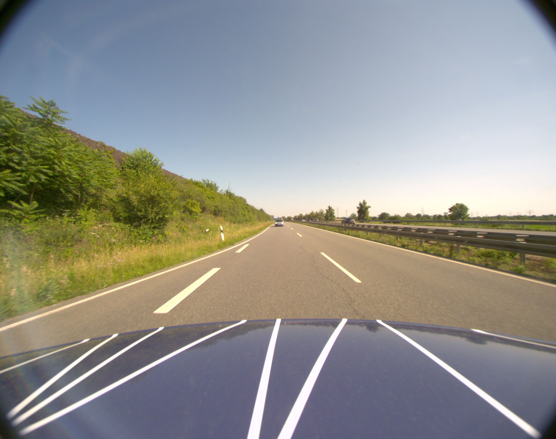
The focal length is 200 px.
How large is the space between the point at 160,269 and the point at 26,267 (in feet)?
11.9

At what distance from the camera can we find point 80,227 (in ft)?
29.9

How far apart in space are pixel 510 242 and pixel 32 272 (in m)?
15.7

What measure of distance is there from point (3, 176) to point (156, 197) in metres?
5.32

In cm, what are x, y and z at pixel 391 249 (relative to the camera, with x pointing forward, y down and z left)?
(983, 140, -568)

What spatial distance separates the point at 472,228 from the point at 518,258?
21.7 meters

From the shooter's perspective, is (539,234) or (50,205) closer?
(50,205)

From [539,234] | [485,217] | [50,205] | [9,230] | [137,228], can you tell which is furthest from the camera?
[485,217]

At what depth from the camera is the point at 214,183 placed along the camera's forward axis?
3163 centimetres

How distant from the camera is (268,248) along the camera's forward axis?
11.1m

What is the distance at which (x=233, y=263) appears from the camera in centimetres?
759

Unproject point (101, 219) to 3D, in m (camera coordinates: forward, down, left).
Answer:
(10.11, -0.13, 9.17)

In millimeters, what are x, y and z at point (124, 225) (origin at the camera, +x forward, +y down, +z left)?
(11442, 240, 9079)

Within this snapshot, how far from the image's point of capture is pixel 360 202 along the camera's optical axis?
5830 cm

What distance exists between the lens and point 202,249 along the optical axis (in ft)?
32.6

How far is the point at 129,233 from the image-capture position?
11295 millimetres

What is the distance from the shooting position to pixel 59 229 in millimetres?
8227

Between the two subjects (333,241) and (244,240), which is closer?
(333,241)

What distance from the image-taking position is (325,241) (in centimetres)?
1336

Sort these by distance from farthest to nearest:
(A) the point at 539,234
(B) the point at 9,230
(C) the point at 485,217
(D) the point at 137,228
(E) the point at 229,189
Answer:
1. (E) the point at 229,189
2. (C) the point at 485,217
3. (A) the point at 539,234
4. (D) the point at 137,228
5. (B) the point at 9,230

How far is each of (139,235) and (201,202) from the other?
1061 cm

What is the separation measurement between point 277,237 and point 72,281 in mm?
13504

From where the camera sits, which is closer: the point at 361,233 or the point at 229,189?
the point at 361,233
